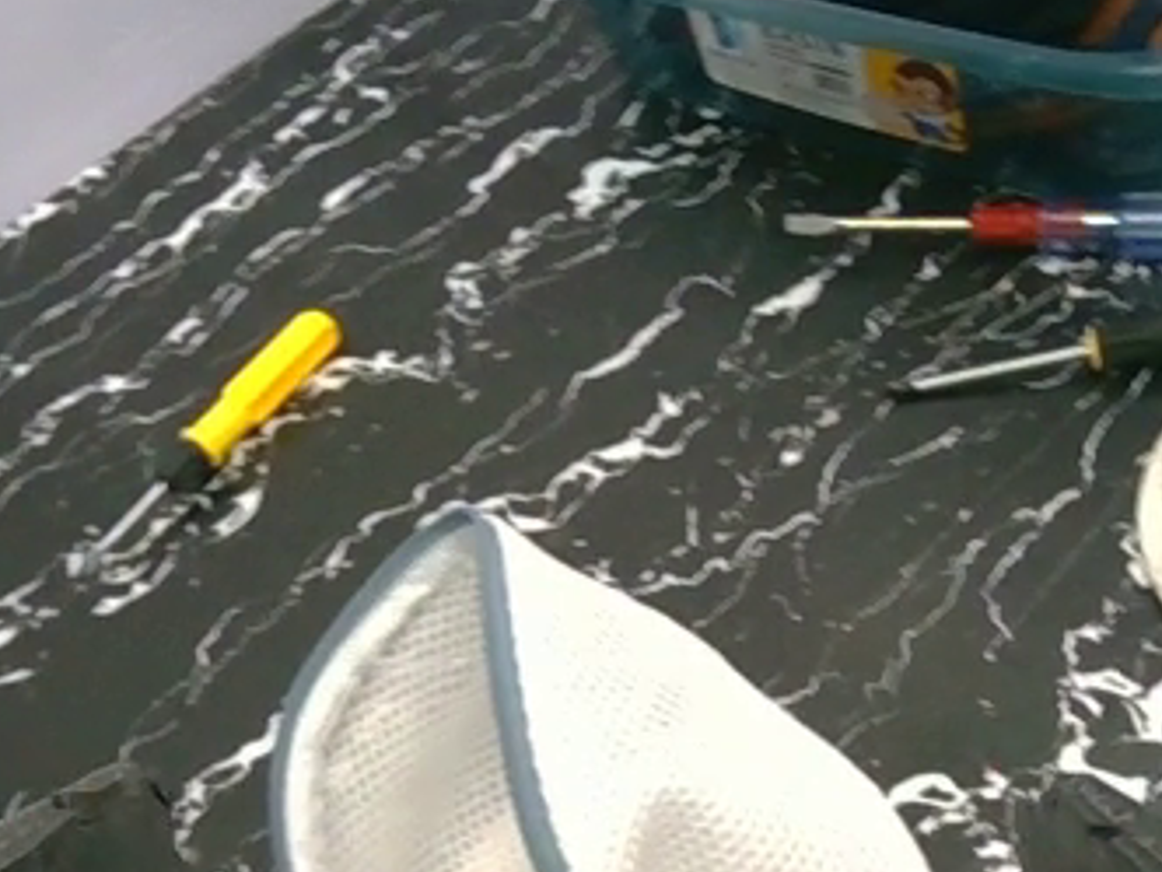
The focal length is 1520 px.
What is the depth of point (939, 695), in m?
0.476
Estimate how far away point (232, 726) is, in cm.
53.3
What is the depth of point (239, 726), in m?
0.532
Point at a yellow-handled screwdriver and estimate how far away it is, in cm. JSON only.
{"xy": [309, 337], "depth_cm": 63.1}
